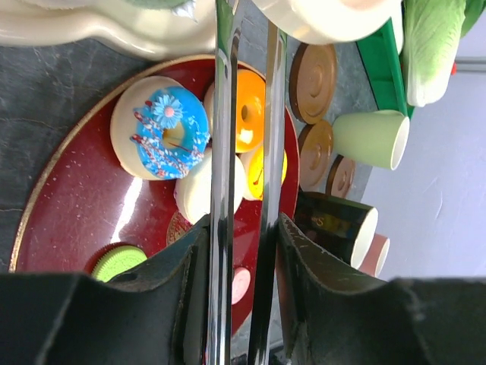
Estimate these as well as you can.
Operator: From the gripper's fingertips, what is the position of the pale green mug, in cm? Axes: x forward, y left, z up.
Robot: [28.2, -18.4, 8.5]
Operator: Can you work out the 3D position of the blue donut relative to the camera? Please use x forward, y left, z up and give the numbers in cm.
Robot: [18.1, 4.6, 4.7]
